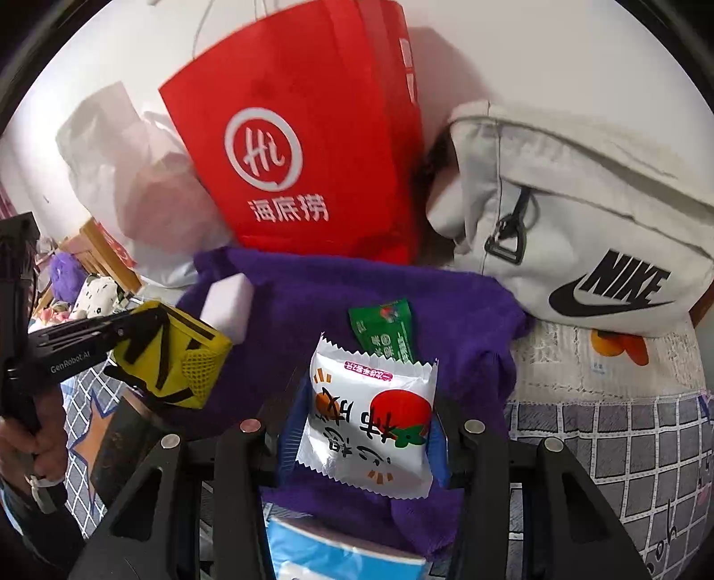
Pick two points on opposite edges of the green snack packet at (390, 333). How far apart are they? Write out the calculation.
True size ~ 4.7 cm
Opposite edges: (358, 340), (412, 330)
Size in the image = sqrt((412 - 358)**2 + (340 - 330)**2) = 55 px
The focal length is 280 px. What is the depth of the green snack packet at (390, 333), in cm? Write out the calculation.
Distance from the camera = focal length * true size / size in the image = 280 * 4.7 / 55 = 23.9 cm
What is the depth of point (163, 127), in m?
0.286
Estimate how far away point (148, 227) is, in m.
0.255
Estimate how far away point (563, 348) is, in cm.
19.9
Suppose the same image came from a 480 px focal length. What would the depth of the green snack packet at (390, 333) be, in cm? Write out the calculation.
Distance from the camera = focal length * true size / size in the image = 480 * 4.7 / 55 = 41.0 cm
